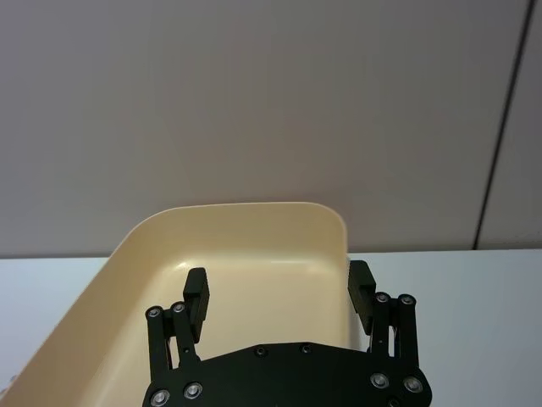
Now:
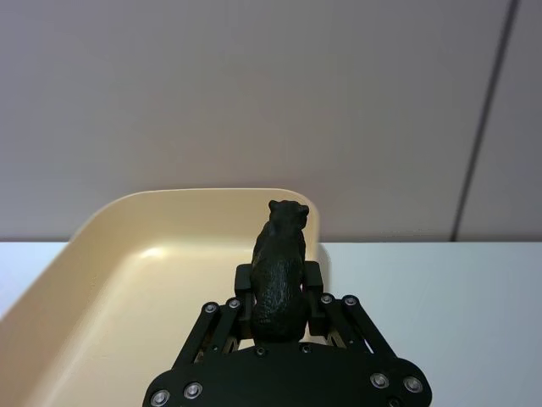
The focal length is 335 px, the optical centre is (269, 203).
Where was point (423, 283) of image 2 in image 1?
[448, 290]
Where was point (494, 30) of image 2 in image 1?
[508, 52]
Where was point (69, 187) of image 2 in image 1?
[104, 206]
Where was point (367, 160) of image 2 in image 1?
[390, 173]
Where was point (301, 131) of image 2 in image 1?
[327, 148]
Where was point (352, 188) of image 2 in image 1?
[375, 200]
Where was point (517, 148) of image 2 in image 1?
[534, 158]
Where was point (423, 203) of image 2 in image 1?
[444, 213]
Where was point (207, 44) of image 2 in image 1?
[241, 71]
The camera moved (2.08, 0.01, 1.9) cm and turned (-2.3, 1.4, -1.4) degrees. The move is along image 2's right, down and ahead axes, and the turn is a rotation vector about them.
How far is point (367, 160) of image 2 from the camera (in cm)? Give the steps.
Match in image 1: (390, 173)
Lens distortion: small
Corrected for the turn = (390, 173) rotated by (2.3, -1.4, 1.4) degrees = (382, 163)
Shift in x = 382 - 367 = 15 px
Pixels from centre = 382 - 269 = 113 px
Depth = (focal length * move right - pixels from centre * move ahead) / shift = (335 * 2.08 - 113 * 1.9) / 15 = (696.8 - 214.7) / 15 = 482.1 / 15 = 32.1 cm
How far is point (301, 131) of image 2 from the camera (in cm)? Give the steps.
Match in image 1: (327, 148)
Lens distortion: small
Corrected for the turn = (327, 148) rotated by (2.3, -1.4, 1.4) degrees = (320, 136)
Shift in x = 320 - 301 = 19 px
Pixels from centre = 320 - 269 = 51 px
Depth = (focal length * move right - pixels from centre * move ahead) / shift = (335 * 2.08 - 51 * 1.9) / 19 = (696.8 - 96.9) / 19 = 599.9 / 19 = 31.6 cm
